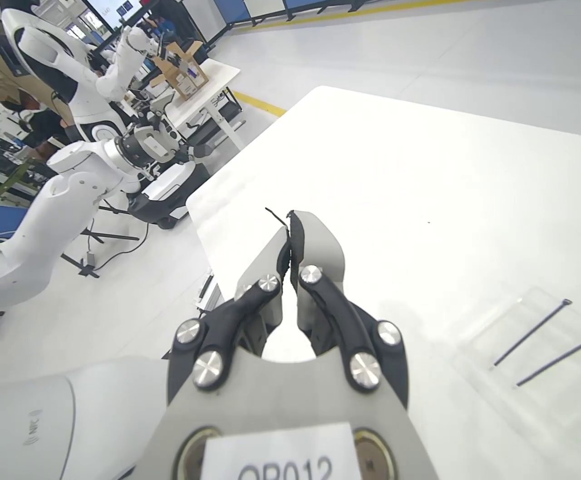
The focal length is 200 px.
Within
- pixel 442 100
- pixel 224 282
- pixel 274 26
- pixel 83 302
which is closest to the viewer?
pixel 224 282

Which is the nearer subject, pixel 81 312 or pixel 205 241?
pixel 205 241

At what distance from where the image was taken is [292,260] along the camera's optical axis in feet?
0.37

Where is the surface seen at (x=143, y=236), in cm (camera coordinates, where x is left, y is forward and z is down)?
(144.8, 180.7, 10.0)

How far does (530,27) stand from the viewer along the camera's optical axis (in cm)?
113.3

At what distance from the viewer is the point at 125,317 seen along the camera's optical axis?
56.30 inches

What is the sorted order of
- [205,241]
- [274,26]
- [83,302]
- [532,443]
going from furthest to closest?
[274,26] > [83,302] > [205,241] > [532,443]

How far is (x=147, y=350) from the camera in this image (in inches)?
47.65

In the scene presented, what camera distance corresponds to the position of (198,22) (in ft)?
11.54

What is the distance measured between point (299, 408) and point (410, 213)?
1.134 ft

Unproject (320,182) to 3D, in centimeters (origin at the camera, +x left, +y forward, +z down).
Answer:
(-3.4, 45.8, -9.5)

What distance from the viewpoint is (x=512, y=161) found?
308mm

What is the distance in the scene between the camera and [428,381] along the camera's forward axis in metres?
0.23

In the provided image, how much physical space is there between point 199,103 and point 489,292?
5.155ft

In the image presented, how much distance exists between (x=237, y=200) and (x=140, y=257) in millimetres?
1691

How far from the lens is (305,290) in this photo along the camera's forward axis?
0.08 m

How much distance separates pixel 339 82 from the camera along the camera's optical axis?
171.5cm

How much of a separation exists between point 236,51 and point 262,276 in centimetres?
435.2

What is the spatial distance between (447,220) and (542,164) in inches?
5.77

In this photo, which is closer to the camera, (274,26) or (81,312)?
(81,312)

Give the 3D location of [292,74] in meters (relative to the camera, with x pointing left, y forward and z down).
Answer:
(0.128, 2.138, -1.594)

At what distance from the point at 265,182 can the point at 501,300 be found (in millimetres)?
495

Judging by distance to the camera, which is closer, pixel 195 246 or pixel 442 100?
pixel 442 100
